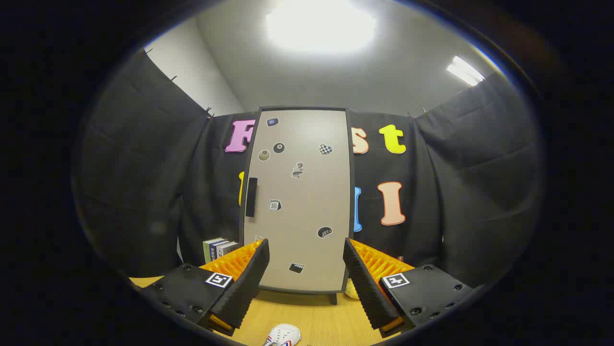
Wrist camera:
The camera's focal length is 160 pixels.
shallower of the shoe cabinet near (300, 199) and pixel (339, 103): shoe cabinet near (300, 199)
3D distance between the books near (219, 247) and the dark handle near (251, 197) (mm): 354
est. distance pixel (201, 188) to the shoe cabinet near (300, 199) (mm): 839
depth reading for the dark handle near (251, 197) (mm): 496
